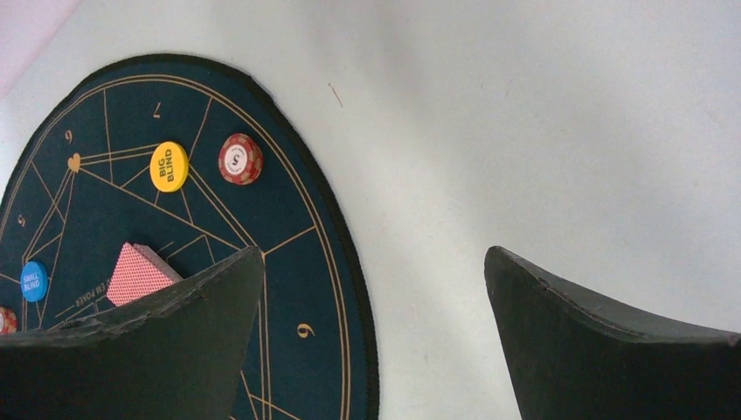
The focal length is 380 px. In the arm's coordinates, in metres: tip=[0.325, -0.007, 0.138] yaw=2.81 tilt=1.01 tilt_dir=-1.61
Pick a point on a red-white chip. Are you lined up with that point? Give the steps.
Red-white chip: at (240, 155)
Going straight down, the gripper lands at: (451, 245)
Error right in the image ≈ -0.177 m
Error up in the image ≈ 0.077 m
Image right, in the arm's axes = (cos(yaw), sin(yaw)) = (cos(2.81), sin(2.81)) = (-0.946, 0.326)
Image up, in the arm's axes = (-sin(yaw), cos(yaw)) = (-0.326, -0.946)
Move = error right · image right + error up · image up = -0.177 · (-0.946, 0.326) + 0.077 · (-0.326, -0.946) = (0.142, -0.131) m
Target = tip + move = (0.325, -0.007) + (0.142, -0.131) = (0.467, -0.138) m
Distance to move = √(0.142² + (-0.131)²) = 0.193 m
Lined up (within 0.02 m)? 0.193 ≥ 0.02, so no
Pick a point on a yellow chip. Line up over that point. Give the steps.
Yellow chip: at (168, 164)
Going straight down, the gripper lands at: (451, 245)
Error right in the image ≈ -0.278 m
Error up in the image ≈ 0.079 m
Image right, in the arm's axes = (cos(yaw), sin(yaw)) = (cos(2.81), sin(2.81)) = (-0.946, 0.326)
Image up, in the arm's axes = (-sin(yaw), cos(yaw)) = (-0.326, -0.946)
Move = error right · image right + error up · image up = -0.278 · (-0.946, 0.326) + 0.079 · (-0.326, -0.946) = (0.237, -0.165) m
Target = tip + move = (0.325, -0.007) + (0.237, -0.165) = (0.562, -0.172) m
Distance to move = √(0.237² + (-0.165)²) = 0.289 m
Lined up before the move (within 0.02 m)? 0.289 ≥ 0.02, so no
